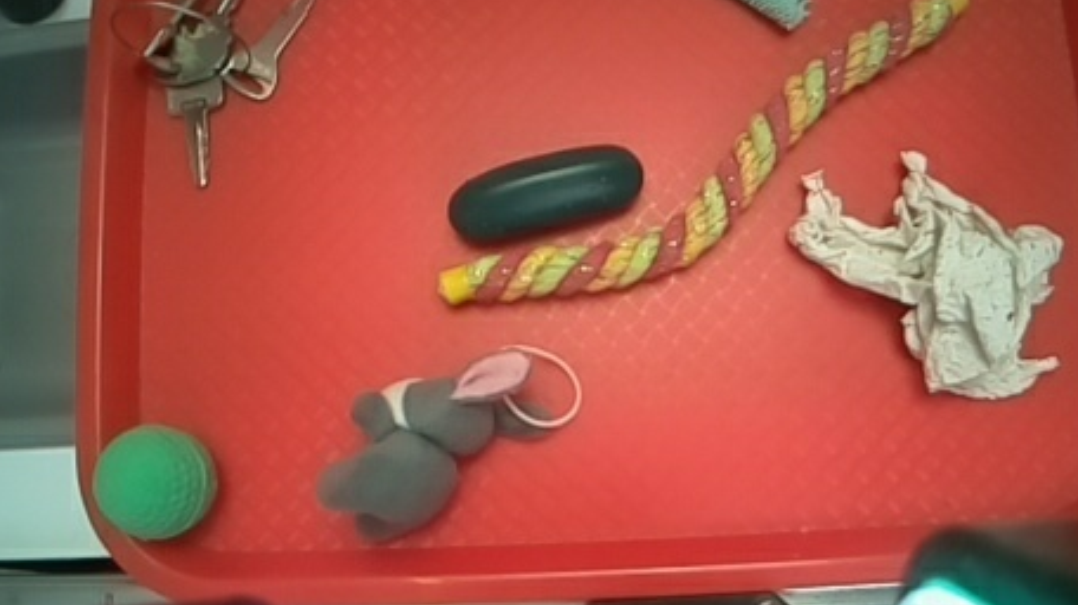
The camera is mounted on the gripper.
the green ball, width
4.0 cm.
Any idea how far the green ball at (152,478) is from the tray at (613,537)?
16.2 cm.
